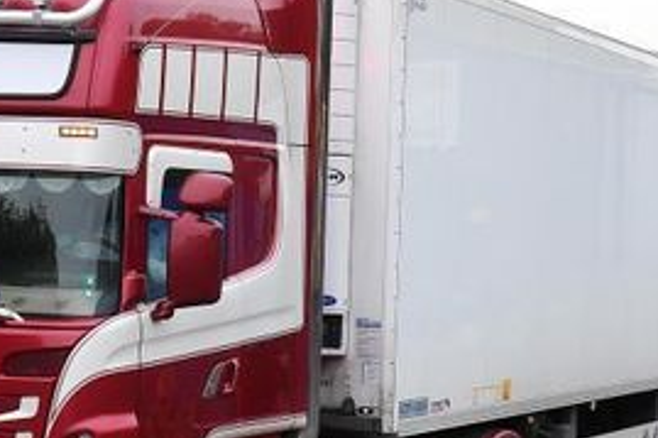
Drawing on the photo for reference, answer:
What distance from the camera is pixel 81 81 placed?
707 centimetres

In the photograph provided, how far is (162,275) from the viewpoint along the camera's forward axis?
23.6ft

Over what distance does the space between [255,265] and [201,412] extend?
872 mm

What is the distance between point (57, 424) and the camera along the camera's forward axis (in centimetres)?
671

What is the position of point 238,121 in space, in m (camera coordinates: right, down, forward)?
(-0.45, -0.48, 7.92)

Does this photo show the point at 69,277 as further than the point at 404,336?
No

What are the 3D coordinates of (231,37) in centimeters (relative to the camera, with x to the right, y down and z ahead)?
(-49, -89, 795)

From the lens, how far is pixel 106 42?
7.14 meters

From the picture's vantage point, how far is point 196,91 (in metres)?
7.63

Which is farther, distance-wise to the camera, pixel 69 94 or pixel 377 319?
pixel 377 319

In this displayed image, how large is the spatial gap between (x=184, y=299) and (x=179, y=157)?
749mm

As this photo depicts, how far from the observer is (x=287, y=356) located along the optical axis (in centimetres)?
826

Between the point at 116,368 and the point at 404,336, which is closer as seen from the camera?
the point at 116,368

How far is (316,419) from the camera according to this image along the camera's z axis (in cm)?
862

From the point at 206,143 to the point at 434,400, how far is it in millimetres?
2813

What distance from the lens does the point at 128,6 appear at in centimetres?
729

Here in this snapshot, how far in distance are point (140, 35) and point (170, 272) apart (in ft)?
3.73

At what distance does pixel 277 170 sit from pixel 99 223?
4.67 ft

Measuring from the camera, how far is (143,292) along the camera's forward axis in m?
7.03

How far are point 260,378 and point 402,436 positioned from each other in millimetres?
1632

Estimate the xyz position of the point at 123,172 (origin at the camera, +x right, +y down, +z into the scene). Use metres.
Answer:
(-0.91, -0.21, 7.08)
